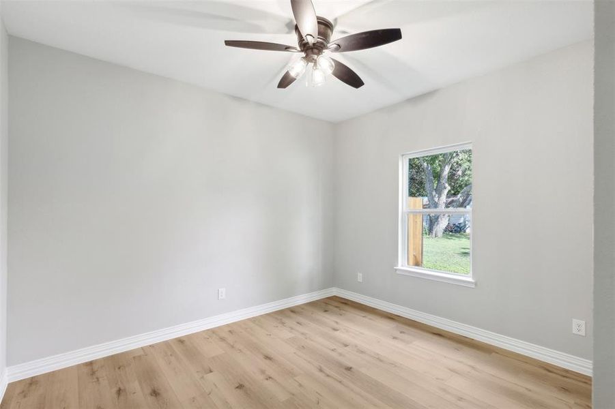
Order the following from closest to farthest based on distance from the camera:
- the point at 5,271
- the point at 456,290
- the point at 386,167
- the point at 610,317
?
the point at 610,317, the point at 5,271, the point at 456,290, the point at 386,167

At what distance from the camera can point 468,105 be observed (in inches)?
119

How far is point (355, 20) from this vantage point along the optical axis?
212 cm

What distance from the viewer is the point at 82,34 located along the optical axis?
229 centimetres

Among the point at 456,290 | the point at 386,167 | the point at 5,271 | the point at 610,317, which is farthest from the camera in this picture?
the point at 386,167

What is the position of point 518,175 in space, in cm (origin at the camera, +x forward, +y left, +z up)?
(270, -191, 26)

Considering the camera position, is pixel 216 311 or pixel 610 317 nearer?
pixel 610 317

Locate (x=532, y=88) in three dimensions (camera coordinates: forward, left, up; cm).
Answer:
(261, -198, 102)

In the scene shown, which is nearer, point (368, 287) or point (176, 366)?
point (176, 366)

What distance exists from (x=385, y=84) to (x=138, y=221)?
2846 millimetres

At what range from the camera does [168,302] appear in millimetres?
2996

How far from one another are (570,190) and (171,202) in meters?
3.57

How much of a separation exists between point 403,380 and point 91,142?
325 centimetres

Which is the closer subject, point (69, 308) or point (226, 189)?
point (69, 308)

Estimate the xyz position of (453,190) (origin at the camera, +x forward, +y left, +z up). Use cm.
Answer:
(327, -161, 15)

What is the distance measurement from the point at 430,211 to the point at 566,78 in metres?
1.66

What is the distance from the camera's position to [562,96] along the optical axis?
2.46m

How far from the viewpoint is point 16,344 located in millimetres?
2275

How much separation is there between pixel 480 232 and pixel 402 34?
198cm

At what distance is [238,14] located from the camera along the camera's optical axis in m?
2.06

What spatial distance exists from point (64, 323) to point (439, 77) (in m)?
4.07

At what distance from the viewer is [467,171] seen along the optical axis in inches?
123

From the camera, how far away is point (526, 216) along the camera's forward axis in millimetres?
2643
